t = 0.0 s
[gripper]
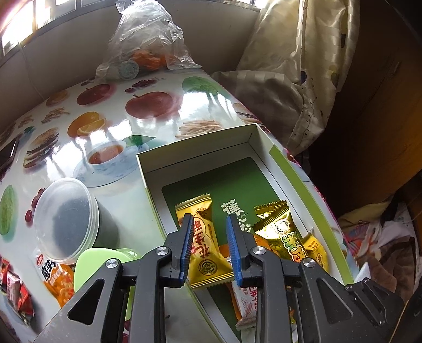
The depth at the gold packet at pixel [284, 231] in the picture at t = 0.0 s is 12.2cm.
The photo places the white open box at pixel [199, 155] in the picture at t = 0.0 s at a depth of 19.2cm.
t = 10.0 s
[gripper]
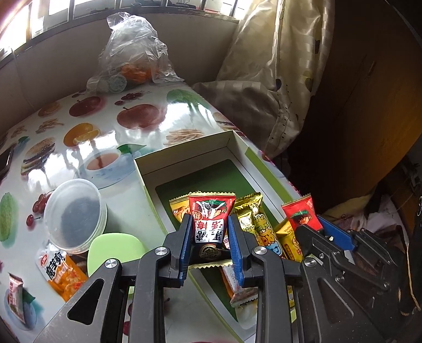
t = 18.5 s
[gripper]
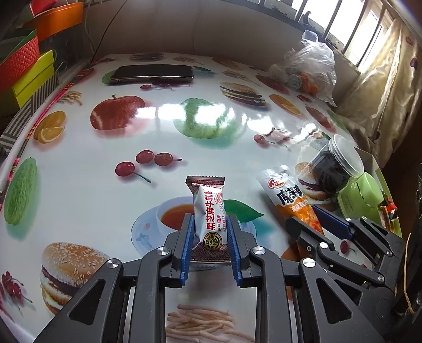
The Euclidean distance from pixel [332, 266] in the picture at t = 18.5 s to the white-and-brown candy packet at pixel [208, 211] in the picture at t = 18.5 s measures 10.0cm.
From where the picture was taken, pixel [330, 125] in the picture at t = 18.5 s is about 34.4cm away.
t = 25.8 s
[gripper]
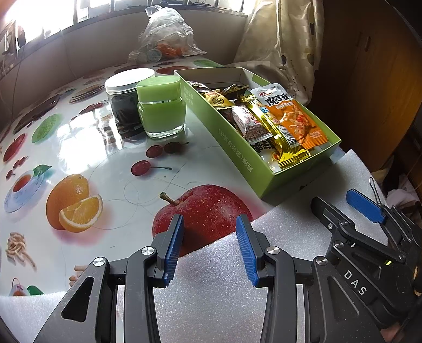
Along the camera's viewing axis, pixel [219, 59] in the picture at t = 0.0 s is 49.7cm out.
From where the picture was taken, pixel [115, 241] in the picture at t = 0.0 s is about 13.4cm away.
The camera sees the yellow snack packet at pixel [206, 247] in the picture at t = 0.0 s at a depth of 12.0cm.
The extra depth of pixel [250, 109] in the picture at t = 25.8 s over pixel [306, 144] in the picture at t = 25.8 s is 2.8cm.
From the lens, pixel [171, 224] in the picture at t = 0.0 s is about 15.0cm away.
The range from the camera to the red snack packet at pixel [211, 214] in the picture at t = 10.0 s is 12.0cm.
